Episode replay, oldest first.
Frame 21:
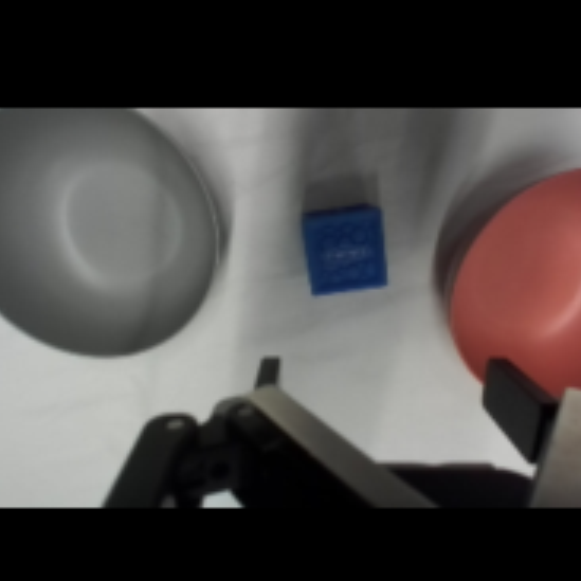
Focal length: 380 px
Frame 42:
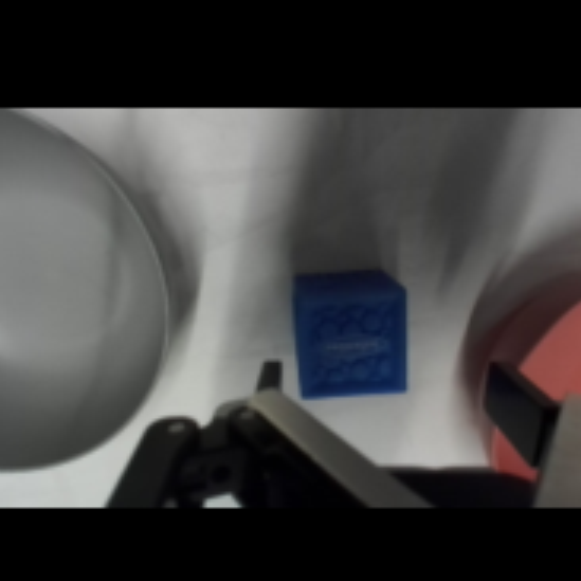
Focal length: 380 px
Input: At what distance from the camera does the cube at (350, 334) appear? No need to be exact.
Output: 19 centimetres.
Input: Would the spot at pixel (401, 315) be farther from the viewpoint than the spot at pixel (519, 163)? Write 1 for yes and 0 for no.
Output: 0
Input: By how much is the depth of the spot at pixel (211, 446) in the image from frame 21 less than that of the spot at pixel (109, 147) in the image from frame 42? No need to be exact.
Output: 12 centimetres.
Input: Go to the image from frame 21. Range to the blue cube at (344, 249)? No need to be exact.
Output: 27 centimetres.
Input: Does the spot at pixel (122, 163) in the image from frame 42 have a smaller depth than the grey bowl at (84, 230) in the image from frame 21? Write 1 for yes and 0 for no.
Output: 1
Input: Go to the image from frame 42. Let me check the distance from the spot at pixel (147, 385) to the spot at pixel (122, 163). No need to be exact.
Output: 12 centimetres.
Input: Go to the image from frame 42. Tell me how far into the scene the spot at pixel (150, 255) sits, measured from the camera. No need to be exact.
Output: 22 centimetres.
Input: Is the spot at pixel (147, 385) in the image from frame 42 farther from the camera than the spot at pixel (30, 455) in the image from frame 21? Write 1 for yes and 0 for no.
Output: 0
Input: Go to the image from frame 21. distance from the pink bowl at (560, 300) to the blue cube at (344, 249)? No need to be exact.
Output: 20 centimetres.
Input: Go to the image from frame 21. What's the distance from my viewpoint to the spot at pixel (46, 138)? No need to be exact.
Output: 29 centimetres.
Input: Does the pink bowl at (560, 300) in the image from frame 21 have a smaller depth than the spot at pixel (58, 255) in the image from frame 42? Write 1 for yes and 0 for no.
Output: 0
